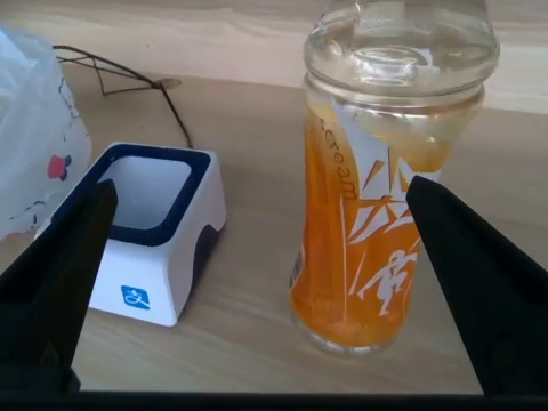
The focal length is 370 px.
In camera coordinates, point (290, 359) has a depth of 23 centimeters.
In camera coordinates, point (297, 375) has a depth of 23 centimeters.
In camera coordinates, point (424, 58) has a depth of 13 centimeters.
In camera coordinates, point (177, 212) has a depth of 24 centimeters.
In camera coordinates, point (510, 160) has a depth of 42 centimeters.
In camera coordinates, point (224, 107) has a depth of 51 centimeters.
